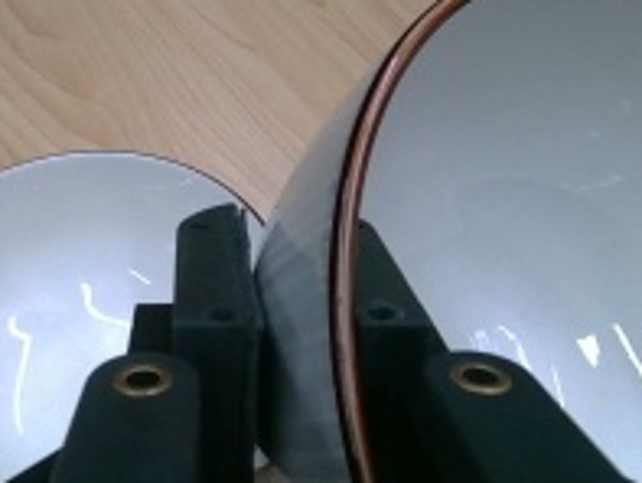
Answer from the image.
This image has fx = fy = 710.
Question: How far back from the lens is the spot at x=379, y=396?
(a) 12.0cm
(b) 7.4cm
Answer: b

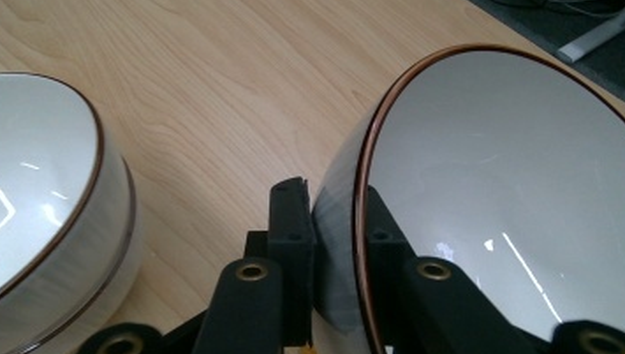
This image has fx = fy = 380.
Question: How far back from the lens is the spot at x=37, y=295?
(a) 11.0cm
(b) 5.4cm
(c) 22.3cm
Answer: a

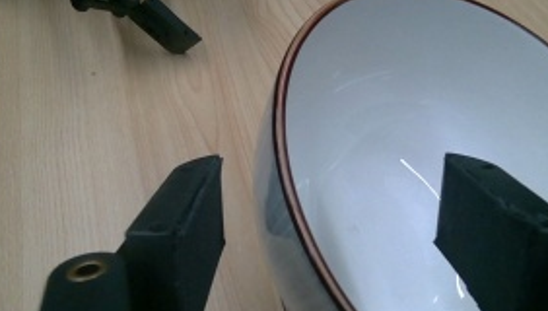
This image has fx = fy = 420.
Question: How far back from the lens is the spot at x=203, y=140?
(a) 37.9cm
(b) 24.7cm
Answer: b

